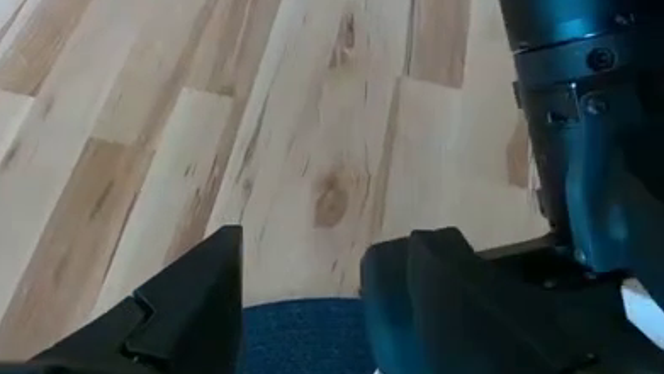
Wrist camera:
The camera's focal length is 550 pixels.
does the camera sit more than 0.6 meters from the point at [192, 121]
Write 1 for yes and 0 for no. 0
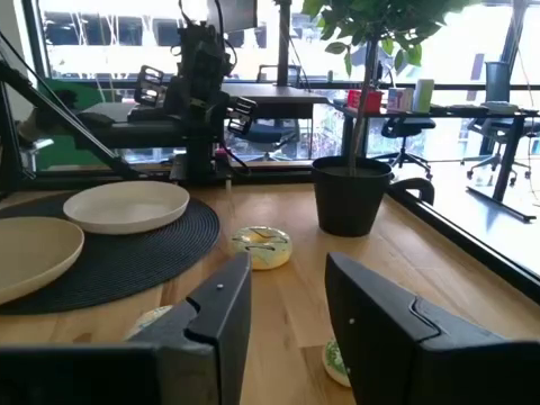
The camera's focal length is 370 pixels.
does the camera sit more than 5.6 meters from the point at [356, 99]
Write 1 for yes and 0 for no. 0
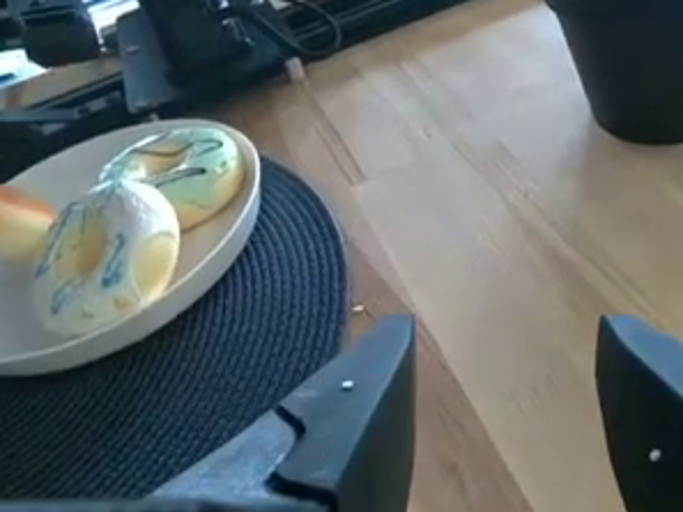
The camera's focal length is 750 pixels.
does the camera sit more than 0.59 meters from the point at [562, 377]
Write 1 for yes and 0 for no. 0
